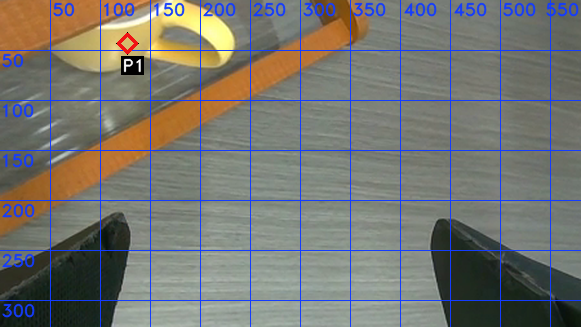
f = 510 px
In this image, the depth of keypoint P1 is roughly 0.259 metres.
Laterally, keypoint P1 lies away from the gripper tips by 0.081 metres left.
